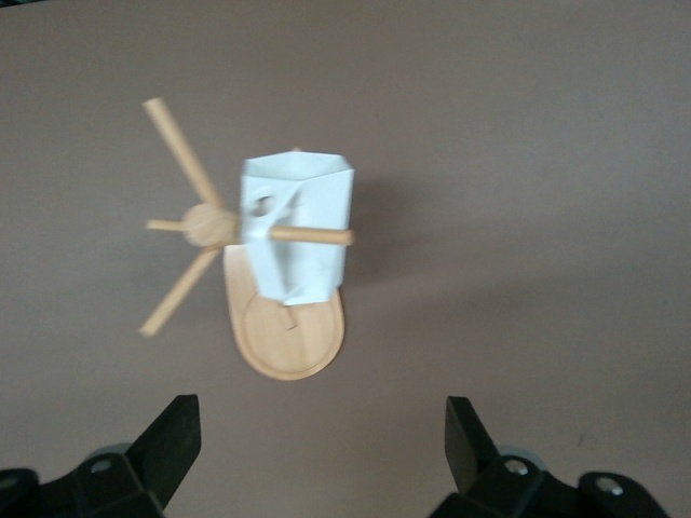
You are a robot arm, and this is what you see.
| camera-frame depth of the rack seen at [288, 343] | 53.0 centimeters |
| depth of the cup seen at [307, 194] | 27.0 centimeters |
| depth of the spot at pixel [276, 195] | 26.7 centimeters |
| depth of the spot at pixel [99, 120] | 51.2 centimeters |
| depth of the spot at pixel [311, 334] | 53.0 centimeters |
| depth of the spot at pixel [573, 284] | 55.3 centimeters |
